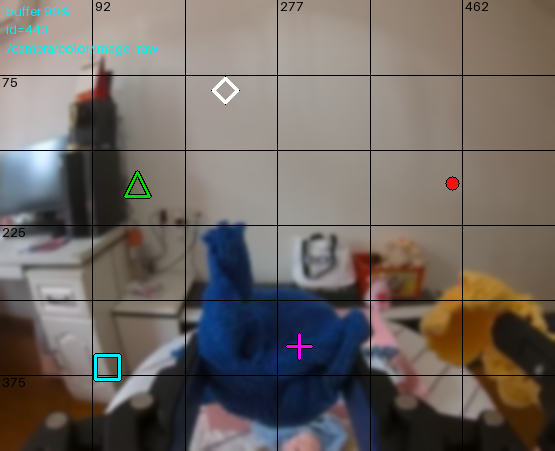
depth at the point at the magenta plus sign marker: 10 centimetres.
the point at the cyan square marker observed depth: 122 centimetres.
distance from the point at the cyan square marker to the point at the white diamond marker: 156 centimetres.
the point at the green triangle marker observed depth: 165 centimetres.
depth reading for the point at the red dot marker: 175 centimetres.
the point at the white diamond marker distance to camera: 158 centimetres.
